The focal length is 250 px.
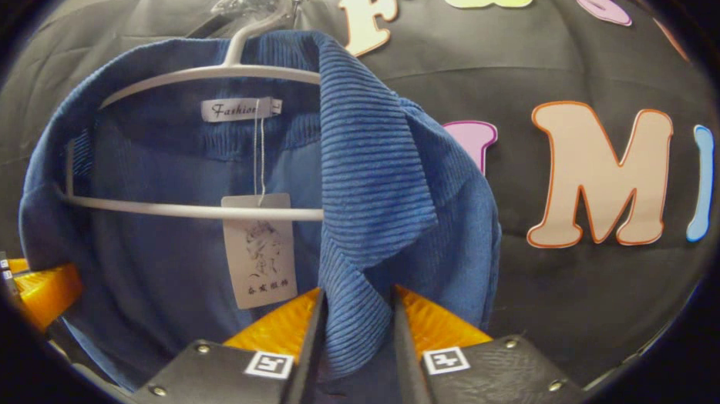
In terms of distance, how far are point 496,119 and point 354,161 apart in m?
0.41

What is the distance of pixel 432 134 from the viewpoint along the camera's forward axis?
141mm

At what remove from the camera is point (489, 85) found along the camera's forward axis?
1.238ft

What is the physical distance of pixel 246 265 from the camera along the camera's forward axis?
0.427 ft

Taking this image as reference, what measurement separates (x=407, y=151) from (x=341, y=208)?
0.04m

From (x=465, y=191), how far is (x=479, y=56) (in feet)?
1.37

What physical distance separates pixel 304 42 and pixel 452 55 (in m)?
0.45

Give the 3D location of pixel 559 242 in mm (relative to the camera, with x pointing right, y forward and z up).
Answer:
(372, 346, -93)

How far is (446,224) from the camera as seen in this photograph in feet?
0.53

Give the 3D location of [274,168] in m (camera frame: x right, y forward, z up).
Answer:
(-0.049, 0.135, 0.021)

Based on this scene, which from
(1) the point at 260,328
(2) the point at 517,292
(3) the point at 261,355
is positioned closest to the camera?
(3) the point at 261,355

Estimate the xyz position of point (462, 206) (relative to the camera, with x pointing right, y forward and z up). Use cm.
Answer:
(7.3, 16.5, -0.5)

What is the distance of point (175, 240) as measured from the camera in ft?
0.38

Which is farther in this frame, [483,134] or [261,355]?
[483,134]

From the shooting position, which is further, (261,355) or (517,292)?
(517,292)

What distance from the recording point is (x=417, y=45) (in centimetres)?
45.2

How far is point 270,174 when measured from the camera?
13.5 cm

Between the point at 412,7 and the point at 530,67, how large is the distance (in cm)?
37.0

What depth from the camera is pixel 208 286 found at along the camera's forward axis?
13.0 cm

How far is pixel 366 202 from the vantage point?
0.340 ft

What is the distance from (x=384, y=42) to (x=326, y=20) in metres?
0.33

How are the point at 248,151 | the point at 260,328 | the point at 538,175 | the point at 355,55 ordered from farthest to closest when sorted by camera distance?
the point at 355,55 → the point at 538,175 → the point at 248,151 → the point at 260,328
